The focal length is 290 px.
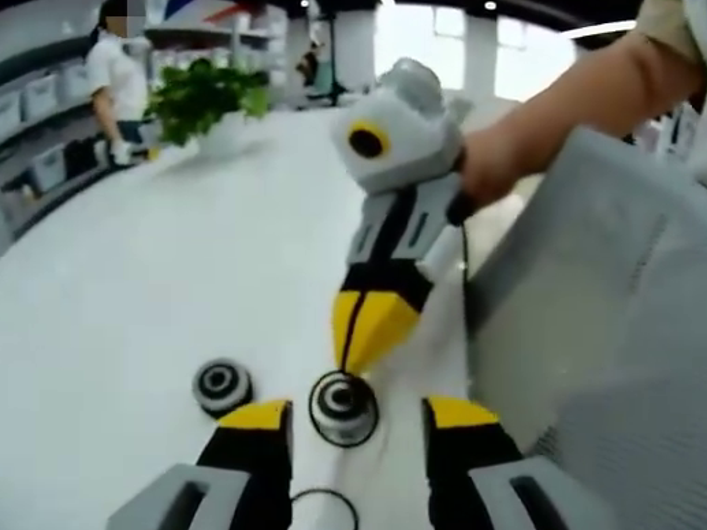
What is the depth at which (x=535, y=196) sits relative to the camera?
0.215 meters

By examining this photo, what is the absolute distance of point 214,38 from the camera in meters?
2.255

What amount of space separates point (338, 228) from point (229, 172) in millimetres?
388

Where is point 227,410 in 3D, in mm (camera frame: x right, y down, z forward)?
(-82, 95, 160)

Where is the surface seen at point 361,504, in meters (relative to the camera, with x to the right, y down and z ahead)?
(0.005, 0.137, 0.124)

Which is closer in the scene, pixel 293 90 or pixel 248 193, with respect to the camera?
pixel 248 193

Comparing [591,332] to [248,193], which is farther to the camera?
[248,193]

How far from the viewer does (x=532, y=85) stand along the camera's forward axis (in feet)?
11.850

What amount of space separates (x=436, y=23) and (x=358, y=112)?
17.699ft

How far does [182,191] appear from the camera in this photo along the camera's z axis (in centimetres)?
52.5

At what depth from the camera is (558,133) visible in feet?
0.606

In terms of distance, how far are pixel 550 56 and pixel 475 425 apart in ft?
19.317

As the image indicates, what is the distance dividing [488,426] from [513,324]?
0.559ft

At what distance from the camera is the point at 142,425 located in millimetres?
150

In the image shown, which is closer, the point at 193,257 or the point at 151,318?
the point at 151,318

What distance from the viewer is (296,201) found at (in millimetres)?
442

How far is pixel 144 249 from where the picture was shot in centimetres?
34.7

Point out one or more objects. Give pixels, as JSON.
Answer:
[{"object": "person", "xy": [123, 68]}, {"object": "thin black rubber ring", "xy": [356, 522]}]
